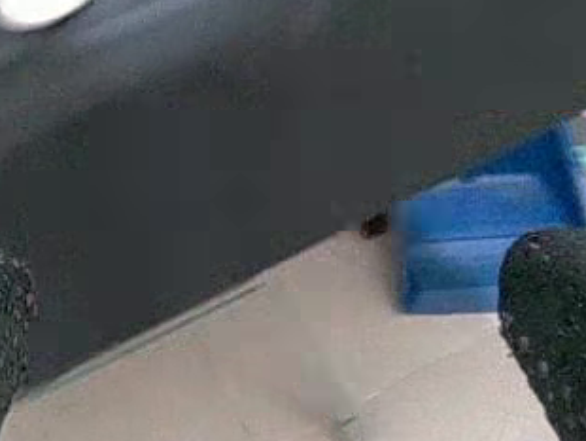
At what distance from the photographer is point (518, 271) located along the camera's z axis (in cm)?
10.2

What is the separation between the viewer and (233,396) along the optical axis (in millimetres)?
956

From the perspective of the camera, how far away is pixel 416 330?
3.286ft

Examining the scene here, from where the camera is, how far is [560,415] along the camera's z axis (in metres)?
0.090

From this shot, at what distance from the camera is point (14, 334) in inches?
3.50

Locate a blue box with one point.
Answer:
[484,246]

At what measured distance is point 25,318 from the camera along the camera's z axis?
94 millimetres
